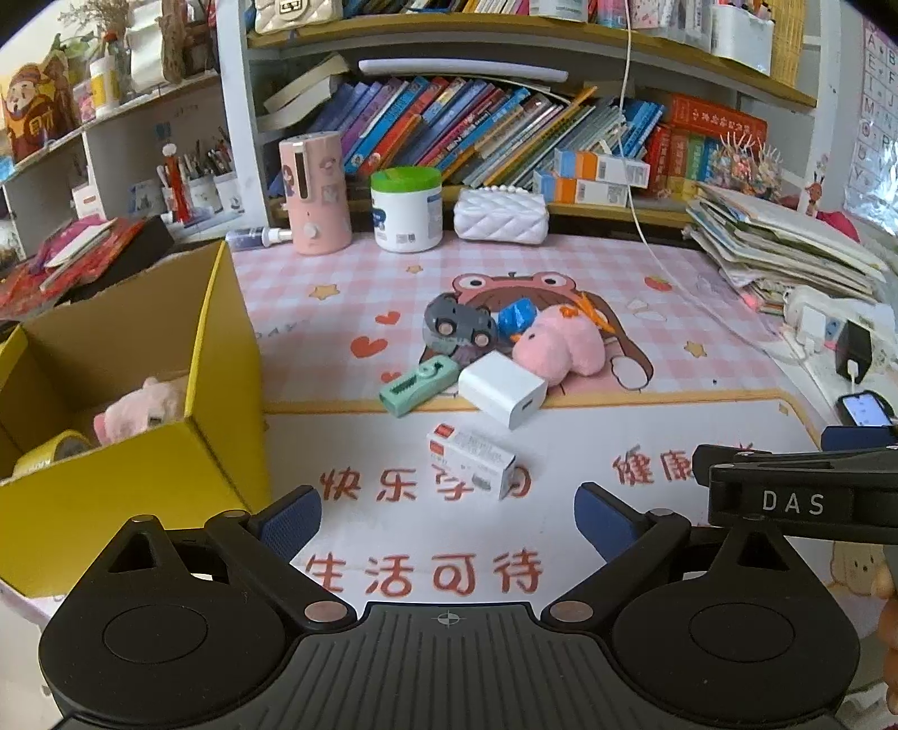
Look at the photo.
Sliding the fuzzy pink plush toy straight sideways in the image until it meets the mint-green plastic correction tape, which direction would it travel: right or left?
Left.

Rotate the picture 270 degrees clockwise. Does the mint-green plastic correction tape end up above or below the fuzzy pink plush toy?
Below.

